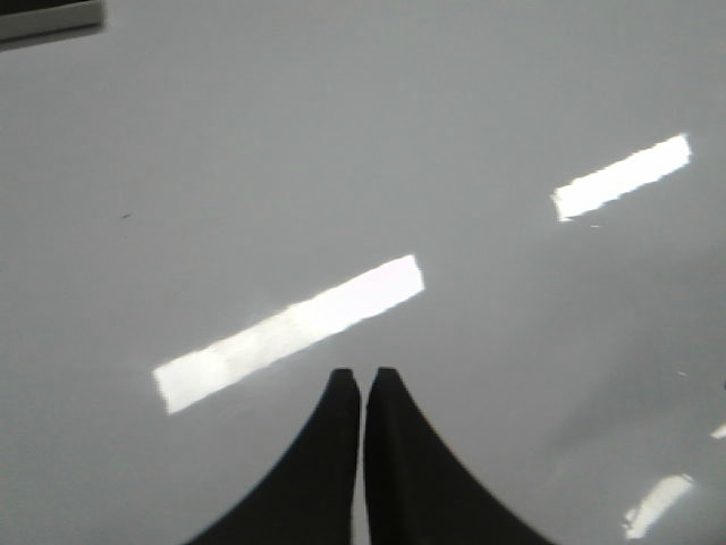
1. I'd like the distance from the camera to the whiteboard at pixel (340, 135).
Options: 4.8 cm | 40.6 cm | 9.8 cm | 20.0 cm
40.6 cm
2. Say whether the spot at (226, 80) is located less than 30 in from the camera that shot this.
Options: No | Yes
Yes
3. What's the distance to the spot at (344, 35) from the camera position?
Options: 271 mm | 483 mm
483 mm
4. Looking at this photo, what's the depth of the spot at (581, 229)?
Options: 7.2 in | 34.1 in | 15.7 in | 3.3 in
15.7 in
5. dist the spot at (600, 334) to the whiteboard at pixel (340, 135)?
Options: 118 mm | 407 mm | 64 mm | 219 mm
219 mm
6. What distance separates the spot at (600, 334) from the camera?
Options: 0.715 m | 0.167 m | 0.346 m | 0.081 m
0.346 m
